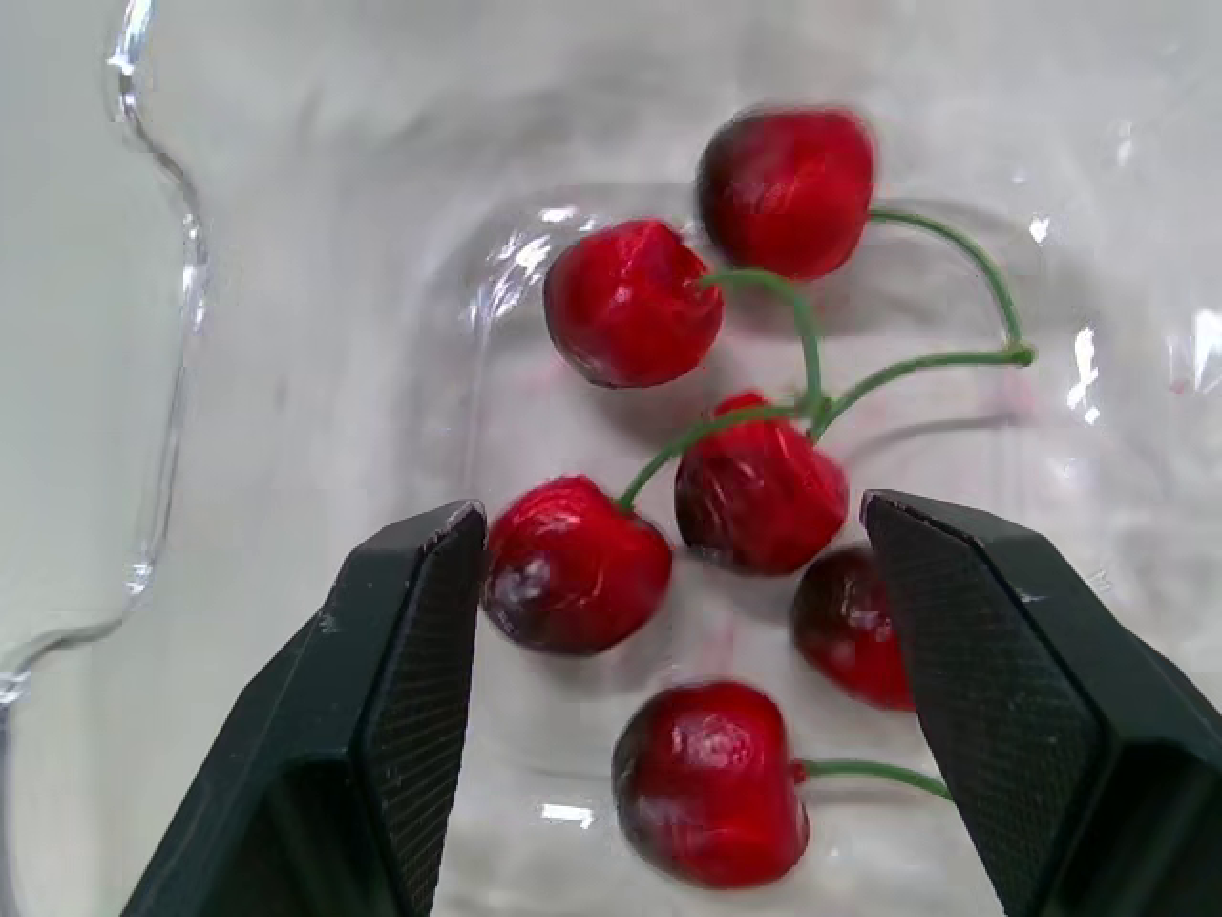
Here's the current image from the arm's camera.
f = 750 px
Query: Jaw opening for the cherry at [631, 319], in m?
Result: About 0.029 metres, judging by the image.
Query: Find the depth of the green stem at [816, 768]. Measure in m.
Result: The green stem at [816, 768] sits about 0.130 metres away.
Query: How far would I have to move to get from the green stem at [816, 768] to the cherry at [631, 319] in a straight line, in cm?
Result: Best guess: 8.4 centimetres.
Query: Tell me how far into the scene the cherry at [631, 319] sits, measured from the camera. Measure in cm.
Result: 12.2 centimetres from the camera.
